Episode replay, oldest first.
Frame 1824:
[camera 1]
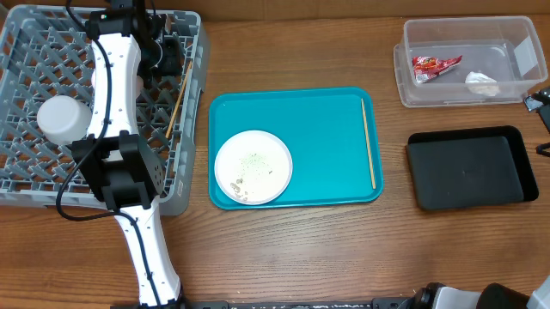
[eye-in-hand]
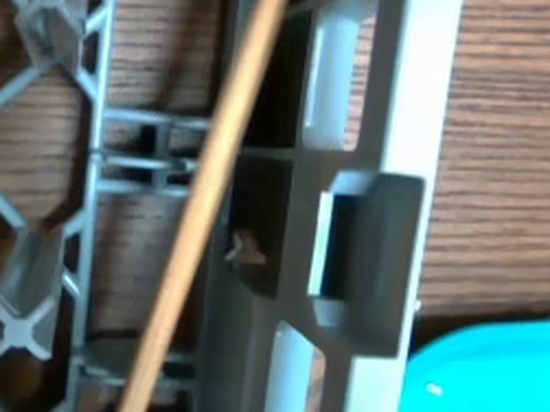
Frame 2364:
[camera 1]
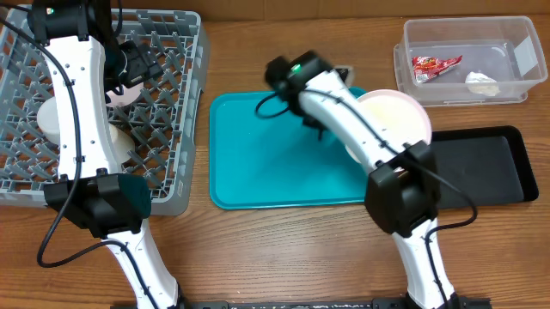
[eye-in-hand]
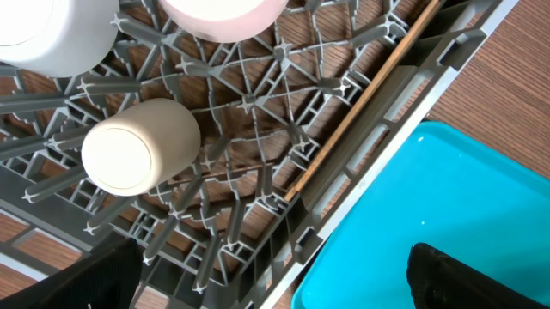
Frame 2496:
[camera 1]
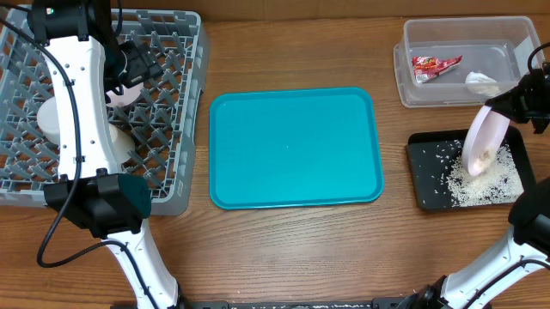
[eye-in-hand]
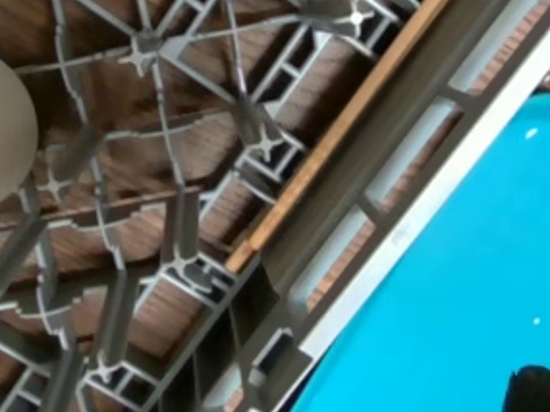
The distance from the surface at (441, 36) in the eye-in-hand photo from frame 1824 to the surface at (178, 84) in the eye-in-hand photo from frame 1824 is 10 centimetres.
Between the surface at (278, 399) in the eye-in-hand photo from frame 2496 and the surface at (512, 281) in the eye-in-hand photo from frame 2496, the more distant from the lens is the surface at (512, 281) in the eye-in-hand photo from frame 2496.
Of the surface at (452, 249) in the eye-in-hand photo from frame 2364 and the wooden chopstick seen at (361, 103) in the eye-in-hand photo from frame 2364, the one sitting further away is the surface at (452, 249) in the eye-in-hand photo from frame 2364.
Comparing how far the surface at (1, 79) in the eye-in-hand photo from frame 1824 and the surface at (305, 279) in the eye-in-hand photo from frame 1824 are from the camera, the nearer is the surface at (305, 279) in the eye-in-hand photo from frame 1824.
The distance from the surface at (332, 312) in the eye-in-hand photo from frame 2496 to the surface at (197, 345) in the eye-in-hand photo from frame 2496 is 12 centimetres.
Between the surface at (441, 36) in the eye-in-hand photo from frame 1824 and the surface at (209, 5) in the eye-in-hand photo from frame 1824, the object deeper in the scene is the surface at (209, 5) in the eye-in-hand photo from frame 1824.
